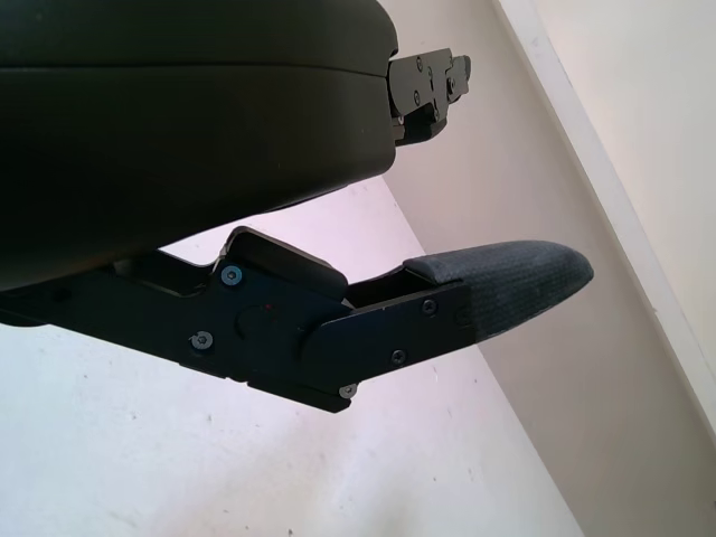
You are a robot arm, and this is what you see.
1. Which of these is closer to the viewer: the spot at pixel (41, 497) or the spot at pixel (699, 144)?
The spot at pixel (41, 497) is nearer the lens.
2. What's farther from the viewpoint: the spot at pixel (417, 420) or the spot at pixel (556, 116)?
The spot at pixel (556, 116) is deeper.
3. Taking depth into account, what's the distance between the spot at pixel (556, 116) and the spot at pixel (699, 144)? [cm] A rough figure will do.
16 cm
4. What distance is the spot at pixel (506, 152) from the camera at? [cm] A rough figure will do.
I'd estimate 54 cm.
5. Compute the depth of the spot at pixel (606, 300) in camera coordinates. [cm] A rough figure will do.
Depth: 56 cm.
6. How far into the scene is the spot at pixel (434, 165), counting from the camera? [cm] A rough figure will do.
It's 57 cm away.
